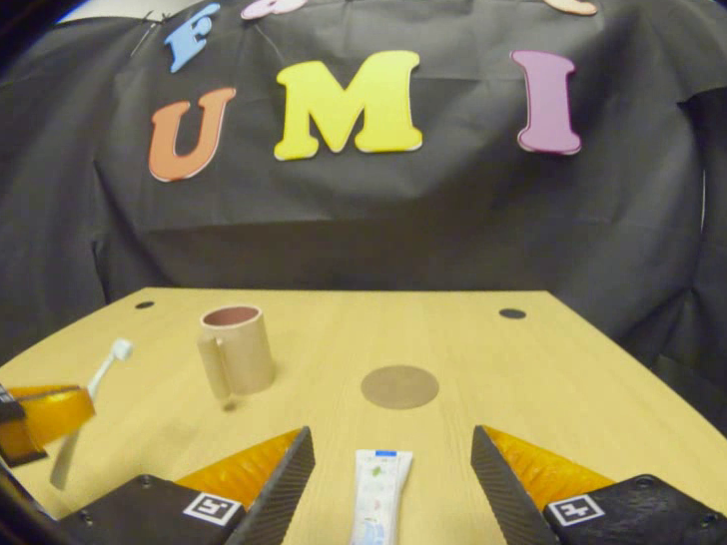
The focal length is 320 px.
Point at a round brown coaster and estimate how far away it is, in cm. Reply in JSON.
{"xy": [399, 387], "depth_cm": 35.8}
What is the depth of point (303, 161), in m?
0.673
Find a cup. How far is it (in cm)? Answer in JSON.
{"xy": [235, 349], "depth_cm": 31.1}
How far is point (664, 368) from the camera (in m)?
0.654
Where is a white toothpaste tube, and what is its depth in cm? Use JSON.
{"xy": [376, 516], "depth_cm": 16.9}
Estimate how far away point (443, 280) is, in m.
0.726
